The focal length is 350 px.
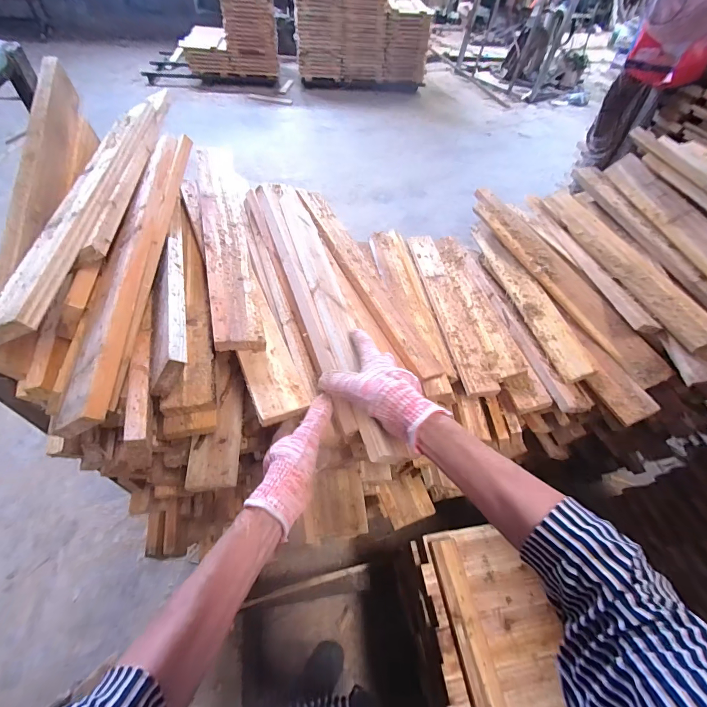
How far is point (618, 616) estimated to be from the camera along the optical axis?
0.803 feet

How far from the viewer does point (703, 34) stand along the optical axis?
1378 millimetres

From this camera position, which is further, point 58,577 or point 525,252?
point 58,577

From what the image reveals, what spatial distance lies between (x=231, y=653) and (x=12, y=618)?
2.226ft

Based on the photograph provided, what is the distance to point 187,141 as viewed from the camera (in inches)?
23.80

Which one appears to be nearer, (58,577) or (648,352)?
(648,352)

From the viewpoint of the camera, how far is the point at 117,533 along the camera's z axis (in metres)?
1.236

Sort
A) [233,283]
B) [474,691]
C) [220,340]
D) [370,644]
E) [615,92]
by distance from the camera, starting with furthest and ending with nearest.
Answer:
[615,92] > [370,644] > [474,691] > [233,283] > [220,340]

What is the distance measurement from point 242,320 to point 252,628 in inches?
45.01

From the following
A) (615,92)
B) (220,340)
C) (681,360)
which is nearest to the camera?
(220,340)

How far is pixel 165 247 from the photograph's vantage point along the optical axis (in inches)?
19.42

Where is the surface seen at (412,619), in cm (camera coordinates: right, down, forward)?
(16.4, 73.5, 97.9)

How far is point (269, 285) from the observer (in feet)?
1.839

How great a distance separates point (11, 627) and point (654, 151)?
2.181 metres

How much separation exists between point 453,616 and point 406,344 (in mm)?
650

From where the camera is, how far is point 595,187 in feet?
2.839

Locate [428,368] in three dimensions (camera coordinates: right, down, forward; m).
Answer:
(0.121, 0.024, 0.575)

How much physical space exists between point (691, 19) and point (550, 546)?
6.561 feet

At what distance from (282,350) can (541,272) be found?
2.100 feet

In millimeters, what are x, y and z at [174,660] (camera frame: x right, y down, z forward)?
(-140, 240, 277)

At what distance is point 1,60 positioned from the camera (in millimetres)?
463

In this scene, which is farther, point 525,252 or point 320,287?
point 525,252

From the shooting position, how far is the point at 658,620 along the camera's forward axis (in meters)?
0.233
